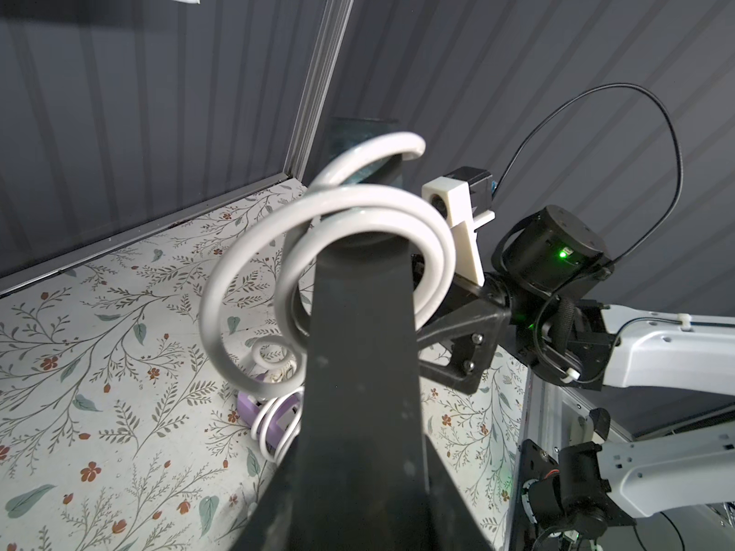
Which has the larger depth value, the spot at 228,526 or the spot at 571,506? The spot at 571,506
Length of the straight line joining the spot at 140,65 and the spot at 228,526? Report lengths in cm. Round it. 53 cm
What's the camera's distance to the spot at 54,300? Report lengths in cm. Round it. 39 cm
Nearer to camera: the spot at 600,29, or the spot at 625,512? The spot at 625,512
